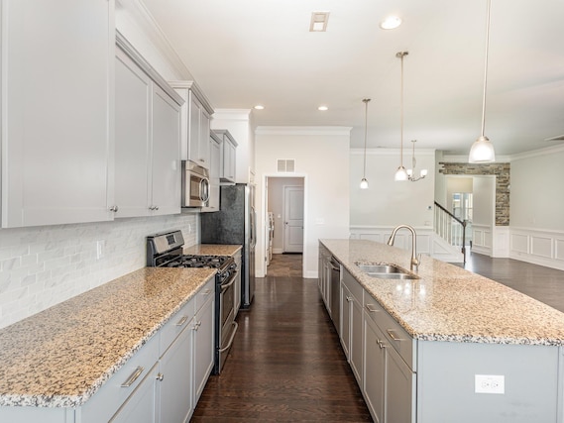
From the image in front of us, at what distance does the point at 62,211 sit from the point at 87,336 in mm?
503

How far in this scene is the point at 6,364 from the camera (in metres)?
1.03

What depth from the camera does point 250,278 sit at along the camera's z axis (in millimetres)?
4529

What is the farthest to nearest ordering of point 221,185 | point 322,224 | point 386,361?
point 322,224 → point 221,185 → point 386,361

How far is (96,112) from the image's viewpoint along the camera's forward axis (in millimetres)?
1433

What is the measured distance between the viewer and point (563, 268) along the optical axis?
7.34 metres

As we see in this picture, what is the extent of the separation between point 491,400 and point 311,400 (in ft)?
4.34

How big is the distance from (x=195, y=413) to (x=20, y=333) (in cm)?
137

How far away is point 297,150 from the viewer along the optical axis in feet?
20.4

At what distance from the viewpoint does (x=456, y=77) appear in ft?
12.5

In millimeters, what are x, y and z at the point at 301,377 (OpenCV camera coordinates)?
(161, 1377, 2687)

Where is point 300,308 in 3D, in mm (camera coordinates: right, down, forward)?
(254, 1337, 4473)

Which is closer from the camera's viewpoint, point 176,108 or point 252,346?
point 176,108

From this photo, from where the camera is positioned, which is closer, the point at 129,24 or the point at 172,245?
the point at 129,24

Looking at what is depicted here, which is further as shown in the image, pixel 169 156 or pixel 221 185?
pixel 221 185

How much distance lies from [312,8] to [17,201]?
2.33 meters

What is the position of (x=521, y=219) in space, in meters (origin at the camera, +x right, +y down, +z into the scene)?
(6.30, 0.21, 8.71)

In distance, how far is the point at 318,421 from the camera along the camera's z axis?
2160 mm

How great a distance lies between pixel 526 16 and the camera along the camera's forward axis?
2572 millimetres

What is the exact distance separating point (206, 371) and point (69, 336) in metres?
1.34

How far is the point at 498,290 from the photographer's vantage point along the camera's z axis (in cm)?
211

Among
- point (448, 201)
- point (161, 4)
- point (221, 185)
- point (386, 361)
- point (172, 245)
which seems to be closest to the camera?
point (386, 361)

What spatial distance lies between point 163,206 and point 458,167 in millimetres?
8937
